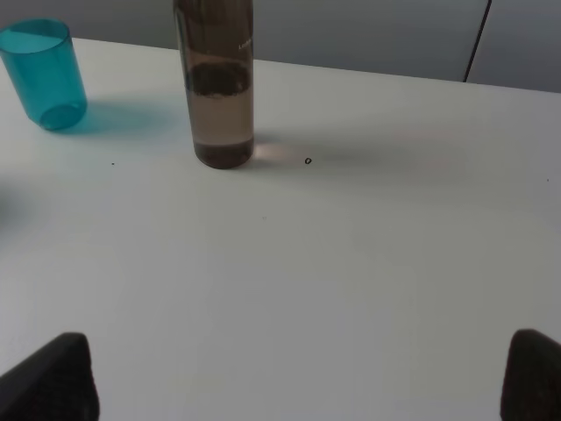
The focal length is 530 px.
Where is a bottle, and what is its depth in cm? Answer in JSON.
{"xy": [215, 28], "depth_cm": 41.4}
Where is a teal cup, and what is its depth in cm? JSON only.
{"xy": [38, 54], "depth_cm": 50.2}
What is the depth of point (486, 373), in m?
0.396
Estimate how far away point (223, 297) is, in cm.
43.2
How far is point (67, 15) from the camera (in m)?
0.799
